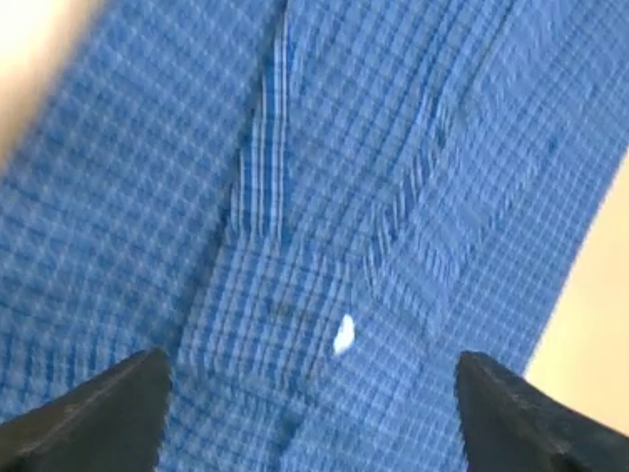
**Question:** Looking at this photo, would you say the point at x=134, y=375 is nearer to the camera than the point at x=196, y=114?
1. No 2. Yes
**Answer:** 2

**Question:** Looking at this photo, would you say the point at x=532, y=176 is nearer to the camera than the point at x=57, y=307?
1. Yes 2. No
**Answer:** 2

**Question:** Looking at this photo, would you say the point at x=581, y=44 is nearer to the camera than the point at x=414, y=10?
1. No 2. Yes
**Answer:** 1

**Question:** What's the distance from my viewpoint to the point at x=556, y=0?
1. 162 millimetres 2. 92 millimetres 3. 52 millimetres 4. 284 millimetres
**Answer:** 4

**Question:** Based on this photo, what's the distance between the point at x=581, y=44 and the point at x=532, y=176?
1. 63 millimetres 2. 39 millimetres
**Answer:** 1

